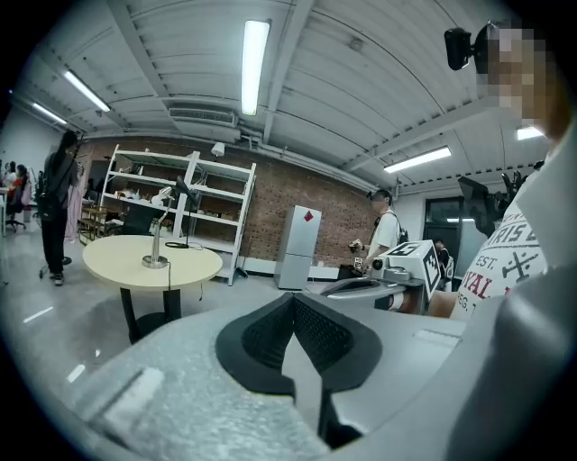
Query: How distant is the spot at pixel (306, 148) from the spot at pixel (205, 203)? In cm, please. Just the number.
Result: 234
Query: How distant is the spot at pixel (313, 266) from the spot at pixel (224, 248)? In cm, please. Just the number.
Result: 194
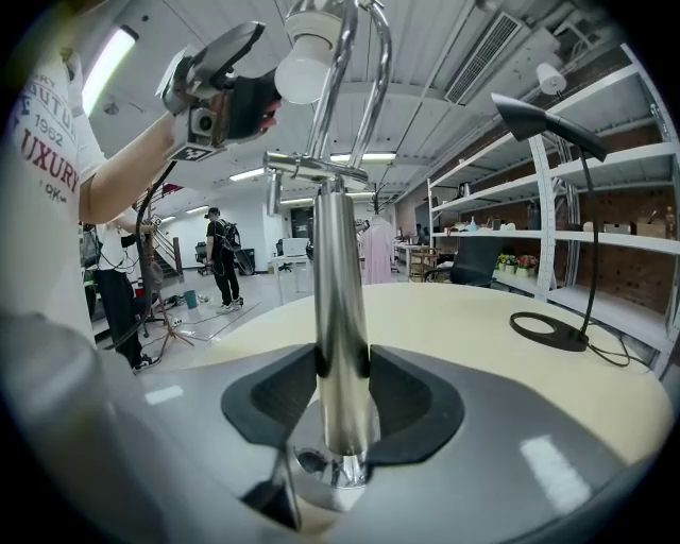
Query: How distant is the spot at pixel (303, 198) from the chrome post @ (338, 276)? In cm, please. Just the number.
Result: 458
Query: How distant is the spot at pixel (468, 279) from the spot at pixel (303, 231)? In cm, please. Just the number.
Result: 406
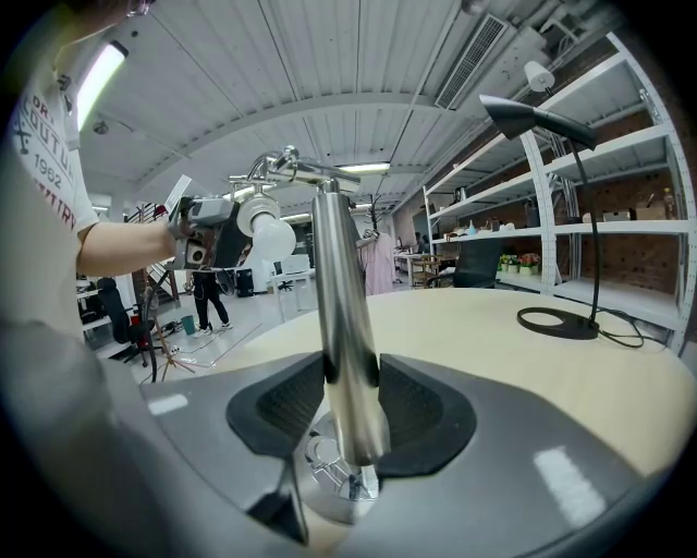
Query: How distant is the spot at pixel (352, 291) from the spot at pixel (424, 337)? In cm, please. Just the number.
Result: 32
Query: How distant is the upright stem @ (346, 317) from the spot at pixel (271, 327)? In cm, please. Just the number.
Result: 265
